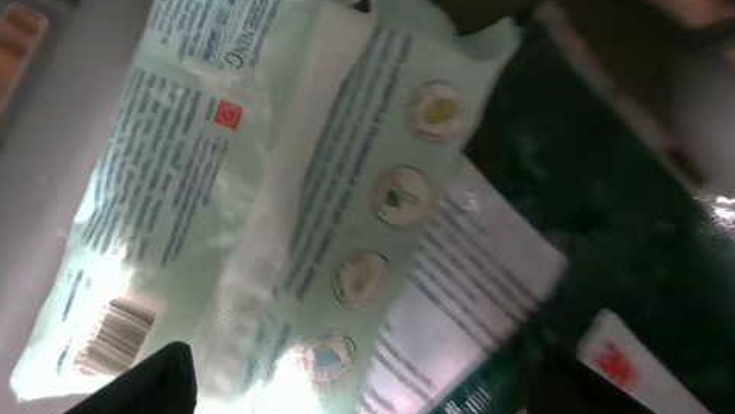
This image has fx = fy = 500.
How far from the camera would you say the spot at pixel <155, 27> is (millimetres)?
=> 106
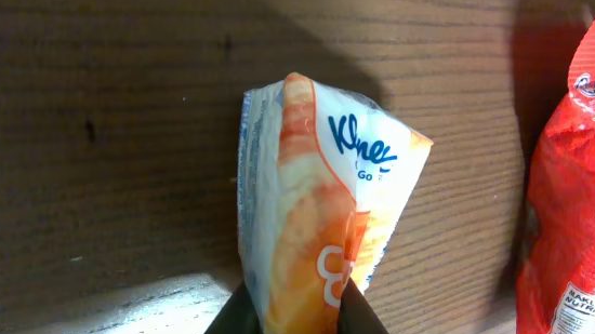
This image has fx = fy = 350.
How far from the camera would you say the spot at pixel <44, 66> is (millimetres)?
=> 72
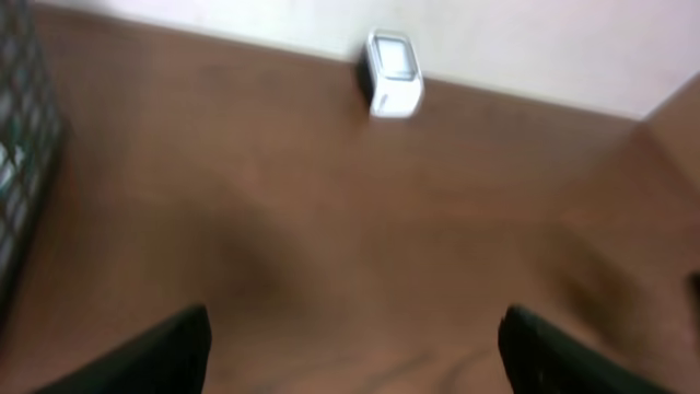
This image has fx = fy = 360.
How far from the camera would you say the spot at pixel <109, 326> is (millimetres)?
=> 321
